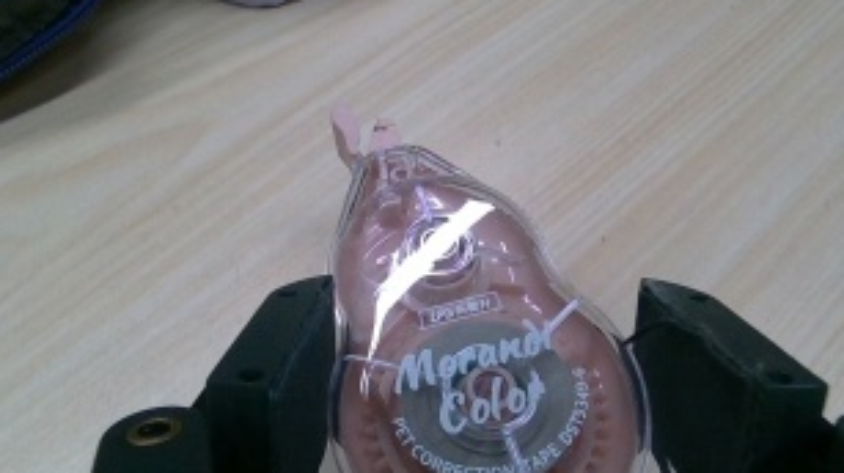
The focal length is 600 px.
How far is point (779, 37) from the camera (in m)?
0.20
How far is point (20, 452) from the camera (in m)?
0.12
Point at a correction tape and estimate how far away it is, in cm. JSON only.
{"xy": [487, 411], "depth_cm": 8.0}
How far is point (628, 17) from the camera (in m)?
0.20
